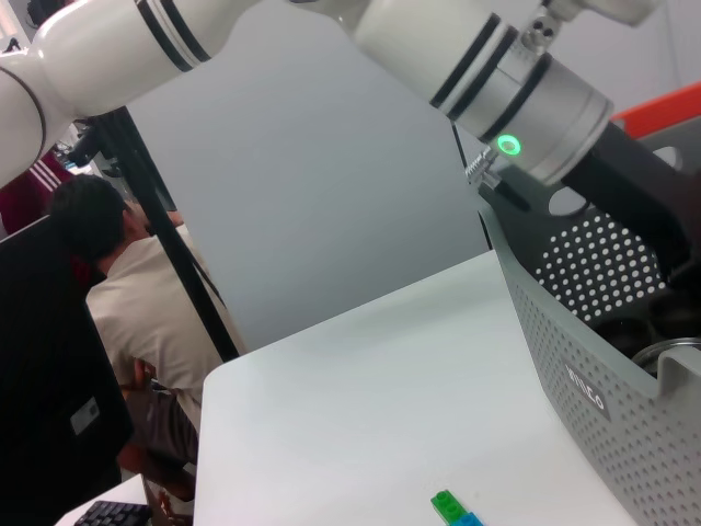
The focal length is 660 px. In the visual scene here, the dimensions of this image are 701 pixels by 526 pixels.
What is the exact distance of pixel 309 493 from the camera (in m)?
0.560

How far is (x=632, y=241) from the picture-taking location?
1.889 feet

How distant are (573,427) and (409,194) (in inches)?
19.55

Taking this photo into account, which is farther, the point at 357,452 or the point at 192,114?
the point at 192,114

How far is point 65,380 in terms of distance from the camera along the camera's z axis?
87.6 centimetres

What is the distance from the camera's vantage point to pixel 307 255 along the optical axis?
0.938 metres

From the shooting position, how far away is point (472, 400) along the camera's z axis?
59.0cm

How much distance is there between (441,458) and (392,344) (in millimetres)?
205

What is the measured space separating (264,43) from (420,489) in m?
0.569

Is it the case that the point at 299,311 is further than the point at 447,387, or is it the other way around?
the point at 299,311

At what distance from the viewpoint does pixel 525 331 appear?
1.672 feet

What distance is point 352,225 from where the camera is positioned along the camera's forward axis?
92.9 cm

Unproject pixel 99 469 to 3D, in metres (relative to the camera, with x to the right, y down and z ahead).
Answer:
(-0.358, 0.281, 0.932)

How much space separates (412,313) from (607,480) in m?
0.361

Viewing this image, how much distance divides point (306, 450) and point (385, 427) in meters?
0.078

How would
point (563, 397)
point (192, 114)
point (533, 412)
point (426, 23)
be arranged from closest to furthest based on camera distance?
point (426, 23) → point (563, 397) → point (533, 412) → point (192, 114)

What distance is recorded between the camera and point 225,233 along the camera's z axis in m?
0.913

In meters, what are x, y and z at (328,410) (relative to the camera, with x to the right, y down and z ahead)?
(-0.029, 0.142, 0.661)

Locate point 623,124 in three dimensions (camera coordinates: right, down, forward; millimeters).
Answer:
(216, -116, 542)

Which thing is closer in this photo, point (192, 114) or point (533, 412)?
point (533, 412)

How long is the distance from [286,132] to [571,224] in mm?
435

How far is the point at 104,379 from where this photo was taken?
0.945m

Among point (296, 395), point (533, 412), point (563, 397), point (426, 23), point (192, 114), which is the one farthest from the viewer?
point (192, 114)
